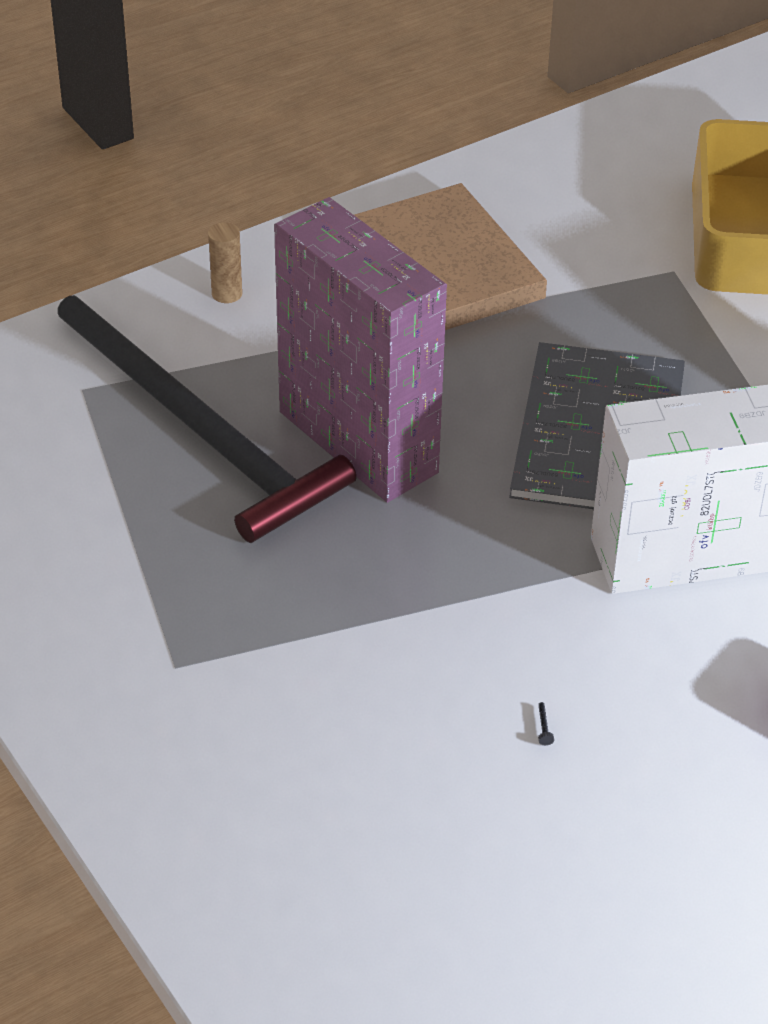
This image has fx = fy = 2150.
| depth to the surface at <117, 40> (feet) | 10.6 |
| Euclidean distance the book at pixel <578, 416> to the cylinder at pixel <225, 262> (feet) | 1.2 |
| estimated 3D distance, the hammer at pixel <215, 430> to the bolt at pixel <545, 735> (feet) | 1.4 |
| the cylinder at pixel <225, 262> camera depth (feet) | 6.4 |
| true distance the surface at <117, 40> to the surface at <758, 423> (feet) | 6.0 |
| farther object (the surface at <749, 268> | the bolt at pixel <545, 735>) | surface at <749, 268> |
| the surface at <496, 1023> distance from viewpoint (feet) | 4.8 |
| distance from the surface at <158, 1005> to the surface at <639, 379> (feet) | 2.8 |
